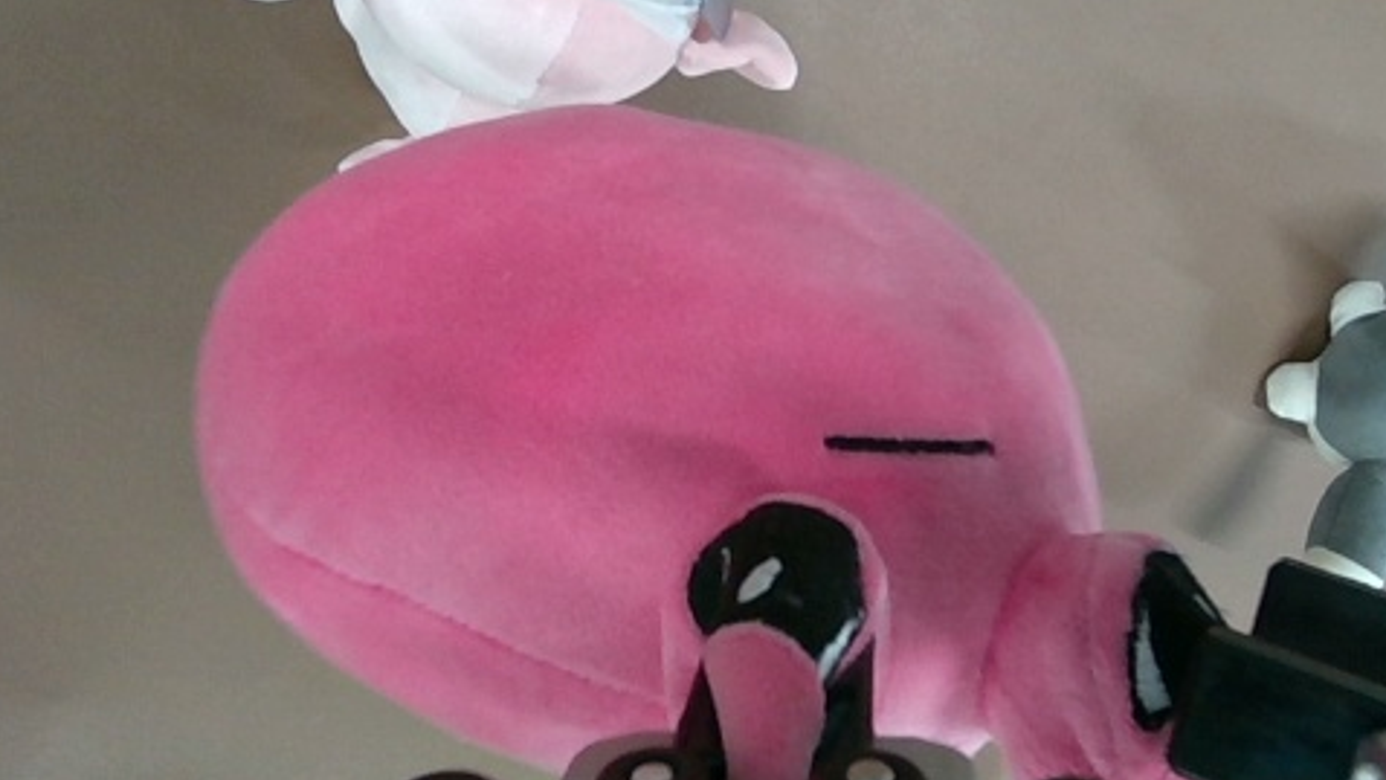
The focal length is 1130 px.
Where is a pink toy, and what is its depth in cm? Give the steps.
Pixel: (537, 355)
Endpoints: (398, 697), (1077, 403)
Size in pixels = √((1077 - 398)² + (697 - 403)²) = 740 px
Real size ≈ 12.4 cm
Depth = focal length × real size / size in pixels = 1130 × 12.4 / 740 = 18.9 cm
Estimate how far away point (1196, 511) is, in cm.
76.6
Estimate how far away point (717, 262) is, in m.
0.195
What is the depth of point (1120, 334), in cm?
67.4
